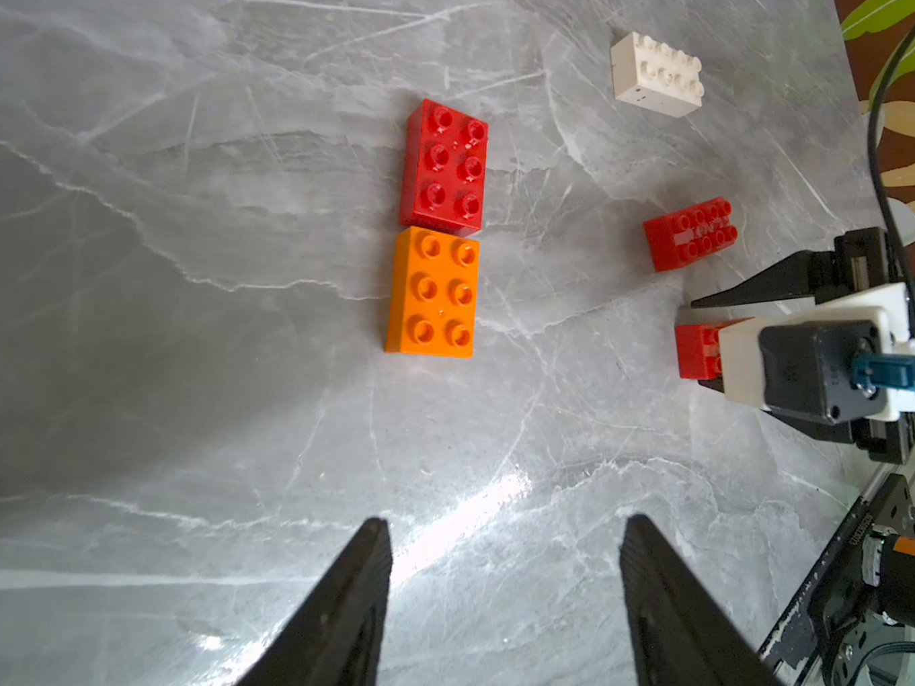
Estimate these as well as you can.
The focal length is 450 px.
the white brick at (x=655, y=76) forward separation from the jaw tips along the approach axis (cm): 23.7
L/R offset from the fingertips to the tipped red brick at (x=690, y=235) (cm; count right as positive): 11.8
forward gap from fingertips along the approach axis to the tipped red brick at (x=690, y=235) (cm): 20.8
tool-frame planar fingertip move to the white brick at (x=655, y=76) (cm; use signs: + is right and up): 9.1, 7.2
